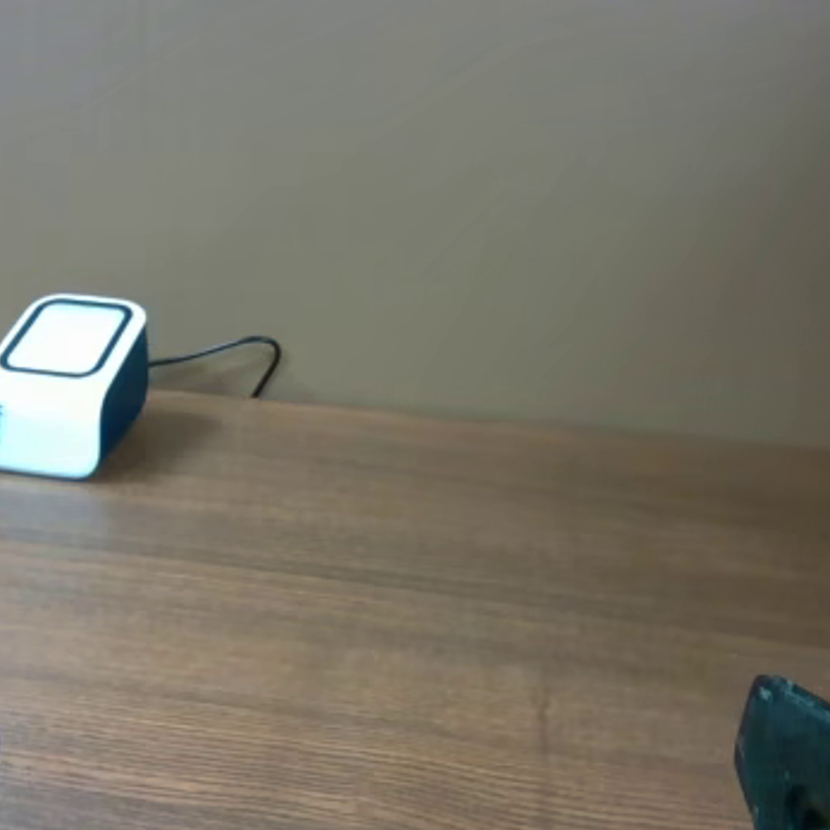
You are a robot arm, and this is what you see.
(1) For alignment with the white barcode scanner, would you move the gripper left or right?
[1] right [2] left
Solution: 2
(2) distance camera the white barcode scanner
[1] 265 millimetres [2] 494 millimetres
Solution: 2
